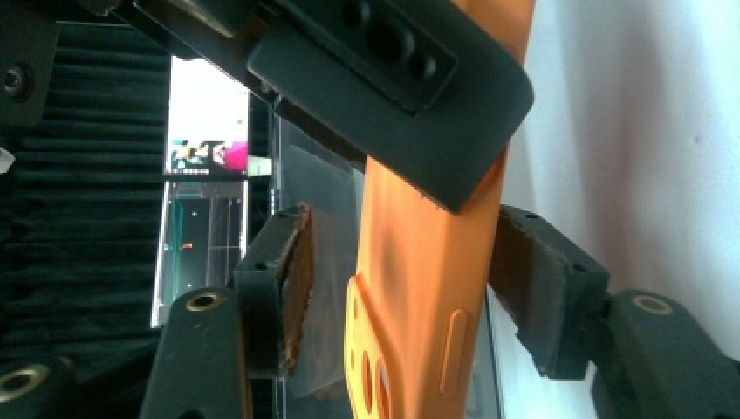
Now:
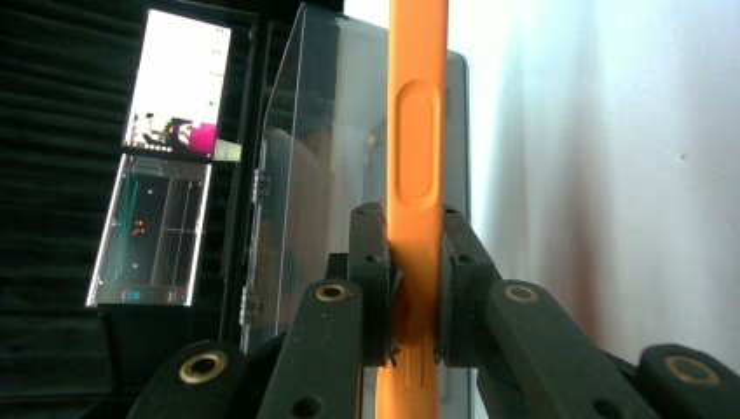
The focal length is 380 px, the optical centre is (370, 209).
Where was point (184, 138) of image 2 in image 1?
[219, 159]
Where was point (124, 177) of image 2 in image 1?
[170, 203]
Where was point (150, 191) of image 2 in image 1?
[195, 213]
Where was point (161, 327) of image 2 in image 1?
hidden
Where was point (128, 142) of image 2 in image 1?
[169, 170]
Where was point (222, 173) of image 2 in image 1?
[258, 188]
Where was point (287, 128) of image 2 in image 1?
[298, 143]
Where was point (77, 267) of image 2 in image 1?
[140, 292]
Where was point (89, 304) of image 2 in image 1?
[154, 325]
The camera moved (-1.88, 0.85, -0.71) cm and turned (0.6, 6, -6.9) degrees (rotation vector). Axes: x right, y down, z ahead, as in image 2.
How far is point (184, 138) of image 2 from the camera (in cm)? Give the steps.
Match in image 1: (219, 159)
Lens distortion: small
With the camera's turn undone = (219, 159) rotated by (-0.6, -6, 6.9) degrees = (179, 140)
Shift in x = 179 - 184 = -5 px, too small to triangulate
Estimated depth ≈ 158.0 cm
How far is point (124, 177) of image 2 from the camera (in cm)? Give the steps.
Match in image 1: (170, 203)
Lens distortion: small
With the camera's turn undone = (170, 203) rotated by (-0.6, -6, 6.9) degrees = (118, 179)
Shift in x = 118 - 124 = -6 px, too small to triangulate
Estimated depth ≈ 153.4 cm
